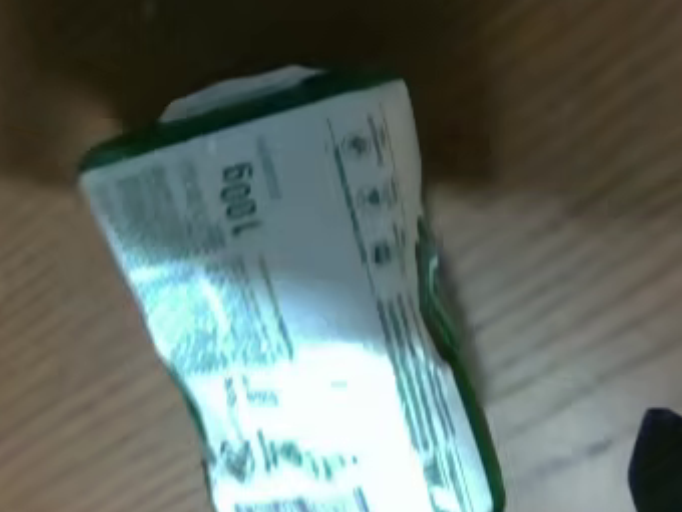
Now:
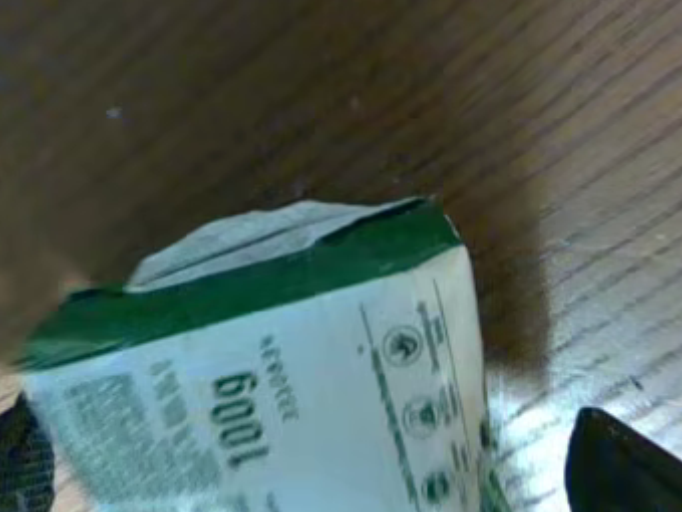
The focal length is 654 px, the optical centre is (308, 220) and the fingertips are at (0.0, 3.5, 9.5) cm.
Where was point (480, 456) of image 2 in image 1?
[418, 243]
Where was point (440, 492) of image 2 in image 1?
[384, 257]
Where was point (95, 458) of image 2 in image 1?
[136, 233]
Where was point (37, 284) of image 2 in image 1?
[88, 132]
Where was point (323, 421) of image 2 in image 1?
[300, 200]
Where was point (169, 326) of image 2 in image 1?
[192, 132]
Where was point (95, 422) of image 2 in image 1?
[137, 205]
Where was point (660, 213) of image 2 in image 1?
[569, 84]
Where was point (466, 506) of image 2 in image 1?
[404, 274]
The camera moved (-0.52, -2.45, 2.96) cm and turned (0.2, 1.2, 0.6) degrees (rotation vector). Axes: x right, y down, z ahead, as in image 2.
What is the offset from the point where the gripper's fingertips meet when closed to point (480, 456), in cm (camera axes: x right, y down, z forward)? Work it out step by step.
In image 1: (418, 243)
Lens distortion: small
Without the rotation = (418, 243) rotated by (-0.2, -1.2, -0.6) degrees = (404, 244)
Parallax in y = 244 - 456 = -212 px
Pixels from centre = 244 - 220 = 24 px
Depth = (focal length * move down - pixels from centre * move ahead) / parallax = (654 * (-2.45) - 24 * 2.96) / (-212) = (-1602.3 - 71.04) / (-212) = -1673.34 / (-212) = 7.9 cm
Right of the camera = (x - centre x) * depth / focal length = (480 - 308) * 7.9 / 654 = 2.1 cm
Down from the camera = (y - centre y) * depth / focal length = (456 - 220) * 7.9 / 654 = 2.9 cm
Offset = (right, down, depth) - fingertips = (2.1, 2.9, 7.9) - (0.0, 3.5, 9.5) = (2.1, -0.6, -1.6) cm
Is that point where the fingertips would close? maybe
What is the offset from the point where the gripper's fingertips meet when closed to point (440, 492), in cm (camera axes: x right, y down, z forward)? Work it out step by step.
In image 1: (384, 257)
Lens distortion: small
Without the rotation = (384, 257) rotated by (-0.2, -1.2, -0.6) degrees = (371, 258)
Parallax in y = 258 - 492 = -234 px
Pixels from centre = 258 - 220 = 38 px
Depth = (focal length * move down - pixels from centre * move ahead) / parallax = (654 * (-2.45) - 38 * 2.96) / (-234) = (-1602.3 - 112.48) / (-234) = -1714.78 / (-234) = 7.3 cm
Right of the camera = (x - centre x) * depth / focal length = (440 - 308) * 7.3 / 654 = 1.5 cm
Down from the camera = (y - centre y) * depth / focal length = (492 - 220) * 7.3 / 654 = 3.0 cm
Offset = (right, down, depth) - fingertips = (1.5, 3.0, 7.3) - (0.0, 3.5, 9.5) = (1.5, -0.5, -2.2) cm
Is that point where the fingertips would close? maybe
